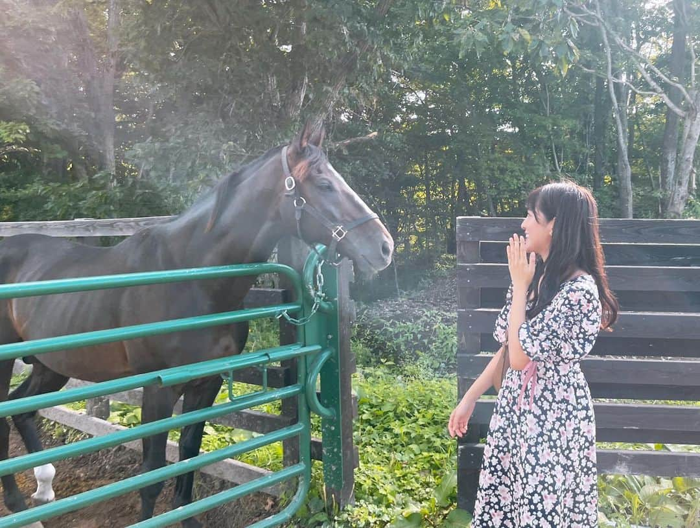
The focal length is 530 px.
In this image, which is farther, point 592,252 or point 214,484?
point 214,484

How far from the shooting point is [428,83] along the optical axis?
13062 millimetres

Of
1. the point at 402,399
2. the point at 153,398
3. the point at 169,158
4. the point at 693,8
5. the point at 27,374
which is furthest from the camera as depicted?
the point at 693,8

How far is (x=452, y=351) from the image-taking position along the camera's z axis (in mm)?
8680

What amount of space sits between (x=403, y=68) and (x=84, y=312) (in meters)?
7.85

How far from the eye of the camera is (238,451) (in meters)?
2.29

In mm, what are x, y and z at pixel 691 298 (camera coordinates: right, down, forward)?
(1735, 174, 2709)

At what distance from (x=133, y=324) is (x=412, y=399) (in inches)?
106

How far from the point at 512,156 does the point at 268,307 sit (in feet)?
38.2

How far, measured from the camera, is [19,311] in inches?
123

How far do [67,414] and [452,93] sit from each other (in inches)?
442

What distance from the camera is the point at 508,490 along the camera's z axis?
2.02m

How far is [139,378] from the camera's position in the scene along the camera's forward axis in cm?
193

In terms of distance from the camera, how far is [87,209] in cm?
920

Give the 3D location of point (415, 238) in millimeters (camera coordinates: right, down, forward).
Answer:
(1666, -640, 13523)

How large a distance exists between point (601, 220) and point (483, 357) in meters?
0.90

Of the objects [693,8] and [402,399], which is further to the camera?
[693,8]

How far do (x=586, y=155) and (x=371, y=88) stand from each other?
6.61m

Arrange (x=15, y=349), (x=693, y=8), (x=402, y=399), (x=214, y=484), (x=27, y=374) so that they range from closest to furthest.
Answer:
(x=15, y=349) < (x=214, y=484) < (x=402, y=399) < (x=27, y=374) < (x=693, y=8)

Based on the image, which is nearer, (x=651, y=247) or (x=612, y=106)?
(x=651, y=247)

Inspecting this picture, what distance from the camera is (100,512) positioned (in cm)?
331

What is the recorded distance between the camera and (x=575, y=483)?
1869 millimetres

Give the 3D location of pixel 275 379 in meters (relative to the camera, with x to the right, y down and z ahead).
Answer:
(-0.42, 0.65, 3.02)
